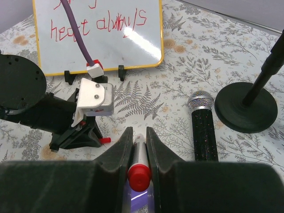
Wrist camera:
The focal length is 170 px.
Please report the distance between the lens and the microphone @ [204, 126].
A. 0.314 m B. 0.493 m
A
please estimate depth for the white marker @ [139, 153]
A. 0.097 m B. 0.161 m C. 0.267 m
A
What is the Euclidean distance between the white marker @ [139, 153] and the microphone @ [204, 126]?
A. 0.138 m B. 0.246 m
B
